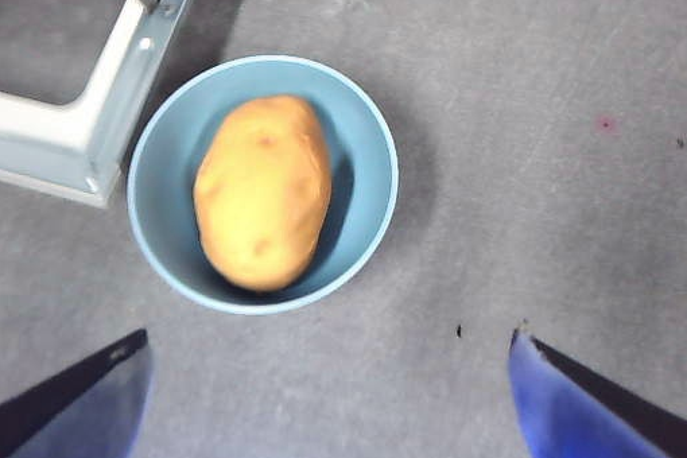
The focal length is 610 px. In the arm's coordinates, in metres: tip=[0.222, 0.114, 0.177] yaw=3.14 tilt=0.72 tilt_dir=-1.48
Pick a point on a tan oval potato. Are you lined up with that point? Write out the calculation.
Tan oval potato: pixel (262, 182)
Where the gripper would land, going straight down: (355, 401)
Gap right in the image ≈ -0.038 m
Gap up in the image ≈ 0.088 m
Image right, in the arm's axes = (cos(yaw), sin(yaw)) = (cos(3.14), sin(3.14)) = (-1.000, 0.002)
Image up, in the arm's axes = (-sin(yaw), cos(yaw)) = (-0.002, -1.000)
Move = gap right · image right + gap up · image up = -0.038 · (-1.000, 0.002) + 0.088 · (-0.002, -1.000) = (0.038, -0.088) m
New position = tip + move = (0.222, 0.114) + (0.038, -0.088) = (0.260, 0.026) m
Length of the move = √(0.038² + (-0.088)²) = 0.096 m
Lined up (within 0.02 m)? 0.096 ≥ 0.02, so no
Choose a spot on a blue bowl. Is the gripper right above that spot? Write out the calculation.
Blue bowl: pixel (178, 135)
Where the gripper would land, going straight down: (355, 401)
Gap right in the image ≈ -0.084 m
Gap up in the image ≈ 0.121 m
Image right, in the arm's axes = (cos(yaw), sin(yaw)) = (cos(3.14), sin(3.14)) = (-1.000, 0.002)
Image up, in the arm's axes = (-sin(yaw), cos(yaw)) = (-0.002, -1.000)
Move = gap right · image right + gap up · image up = -0.084 · (-1.000, 0.002) + 0.121 · (-0.002, -1.000) = (0.084, -0.121) m
New position = tip + move = (0.222, 0.114) + (0.084, -0.121) = (0.306, -0.007) m
Length of the move = √(0.084² + (-0.121)²) = 0.147 m
Lined up (within 0.02 m)? 0.147 ≥ 0.02, so no
